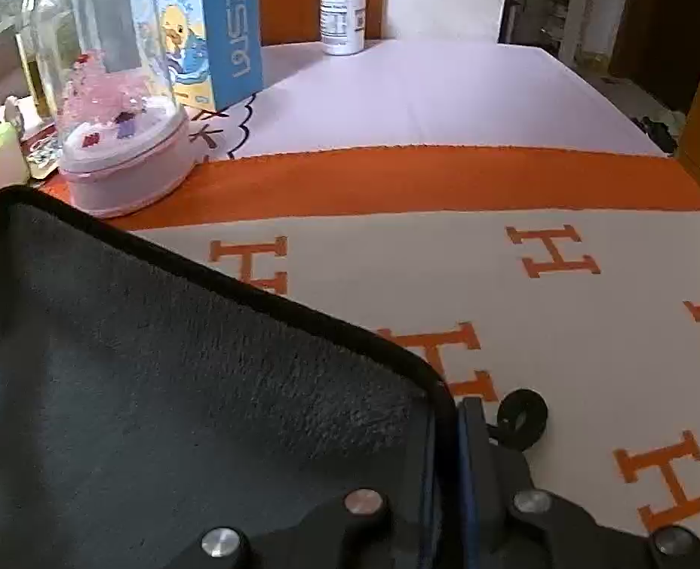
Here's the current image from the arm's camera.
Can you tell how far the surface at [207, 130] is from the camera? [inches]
14.8 inches
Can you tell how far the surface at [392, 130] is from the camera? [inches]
14.1 inches
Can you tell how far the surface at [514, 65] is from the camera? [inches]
19.0 inches
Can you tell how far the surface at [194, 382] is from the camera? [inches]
6.7 inches
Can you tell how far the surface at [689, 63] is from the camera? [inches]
72.4 inches
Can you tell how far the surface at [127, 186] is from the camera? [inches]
11.3 inches
